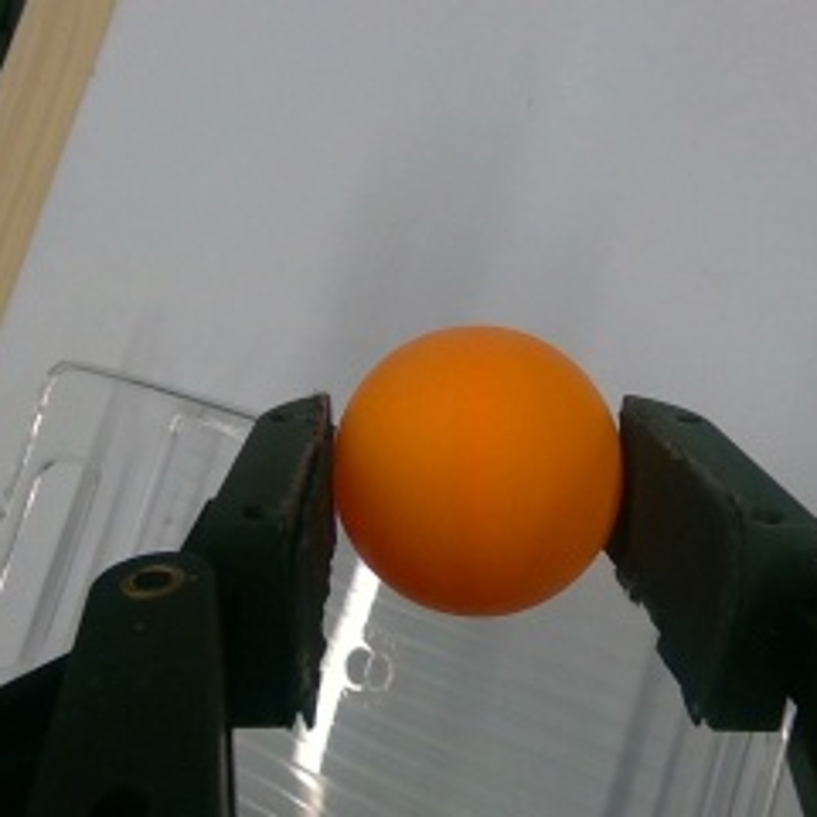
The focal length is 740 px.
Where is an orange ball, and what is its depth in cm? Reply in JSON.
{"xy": [478, 461], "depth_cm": 8.0}
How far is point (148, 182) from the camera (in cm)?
38.3
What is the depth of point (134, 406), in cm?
36.1
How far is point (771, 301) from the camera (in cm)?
27.3
